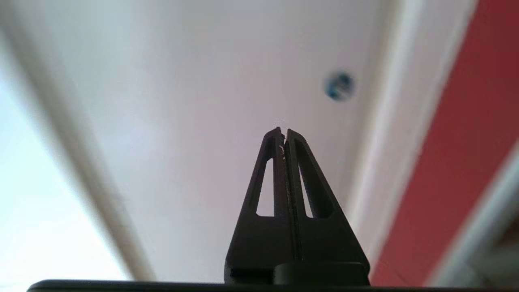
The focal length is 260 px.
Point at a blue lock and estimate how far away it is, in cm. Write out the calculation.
Position in the image: (339, 86)
Endpoints: (338, 101), (341, 71)
Span in the image = sqrt((341 - 338)**2 + (101 - 71)**2) = 30 px
Physical span ~ 5.5 cm
Depth = focal length * physical span / span in the image = 260 * 5.5 / 30 = 47.7 cm
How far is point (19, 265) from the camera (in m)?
0.556
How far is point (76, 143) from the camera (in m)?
0.462
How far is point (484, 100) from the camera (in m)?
0.402
